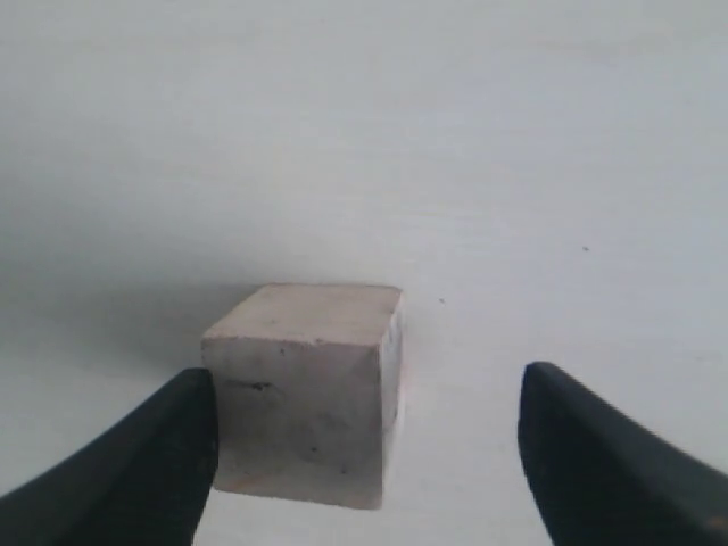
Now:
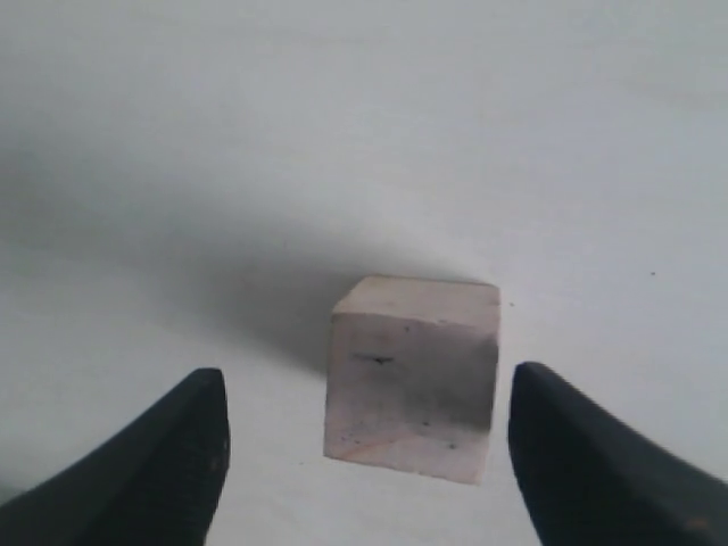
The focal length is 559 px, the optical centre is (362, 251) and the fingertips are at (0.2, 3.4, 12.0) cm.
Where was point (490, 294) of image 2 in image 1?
[388, 299]
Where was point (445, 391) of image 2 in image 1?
[329, 415]
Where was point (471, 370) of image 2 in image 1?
[353, 391]
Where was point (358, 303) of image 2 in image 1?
[236, 323]
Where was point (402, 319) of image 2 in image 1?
[275, 340]
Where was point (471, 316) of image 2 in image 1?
[356, 331]
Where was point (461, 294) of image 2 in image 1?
[356, 301]
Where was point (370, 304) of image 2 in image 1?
[249, 323]
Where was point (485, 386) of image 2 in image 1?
[370, 407]
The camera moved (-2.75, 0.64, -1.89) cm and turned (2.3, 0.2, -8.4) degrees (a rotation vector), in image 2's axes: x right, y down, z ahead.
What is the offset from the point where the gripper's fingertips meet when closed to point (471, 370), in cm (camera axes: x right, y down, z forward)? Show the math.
Same point in image 1: (353, 391)
Lens distortion: small
Corrected for the turn = (353, 391) rotated by (-2.3, -0.2, 8.4) degrees = (329, 412)
Shift in x = 329 - 471 = -142 px
Pixels from centre = 329 - 362 = -33 px
Depth = (focal length * move right - pixels from centre * move ahead) / shift = (559 * (-2.75) - (-33) * (-1.89)) / (-142) = (-1537.25 - 62.37) / (-142) = -1599.62 / (-142) = 11.3 cm
Right of the camera = (x - centre x) * depth / focal length = (471 - 362) * 11.3 / 559 = 2.2 cm
Down from the camera = (y - centre y) * depth / focal length = (370 - 251) * 11.3 / 559 = 2.4 cm
Offset = (right, down, depth) - fingertips = (2.2, 2.4, 11.3) - (0.2, 3.4, 12.0) = (2.0, -1.0, -0.7) cm
Between the fingers? maybe
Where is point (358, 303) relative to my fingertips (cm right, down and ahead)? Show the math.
Same point in image 1: (236, 323)
Lens distortion: small
Corrected for the turn = (236, 323) rotated by (-2.3, -0.2, 8.4) degrees = (222, 326)
Shift in x = 222 - 358 = -136 px
Pixels from centre = 222 - 362 = -140 px
Depth = (focal length * move right - pixels from centre * move ahead) / shift = (559 * (-2.75) - (-140) * (-1.89)) / (-136) = (-1537.25 - 264.6) / (-136) = -1801.85 / (-136) = 13.2 cm
Right of the camera = (x - centre x) * depth / focal length = (358 - 362) * 13.2 / 559 = -0.1 cm
Down from the camera = (y - centre y) * depth / focal length = (303 - 251) * 13.2 / 559 = 1.2 cm
Offset = (right, down, depth) - fingertips = (-0.1, 1.2, 13.2) - (0.2, 3.4, 12.0) = (-0.3, -2.2, 1.2) cm
Between the fingers? no
